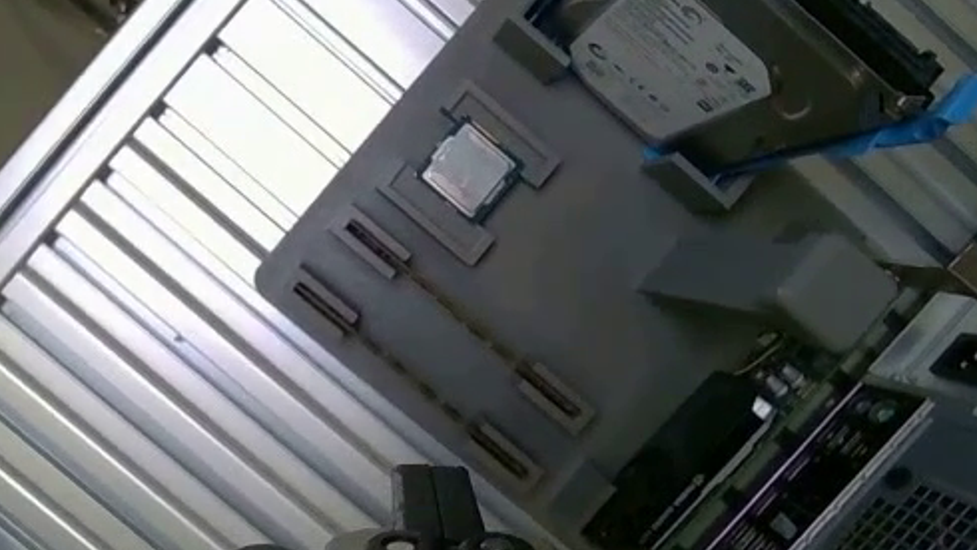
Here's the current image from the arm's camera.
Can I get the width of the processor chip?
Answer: 36 mm
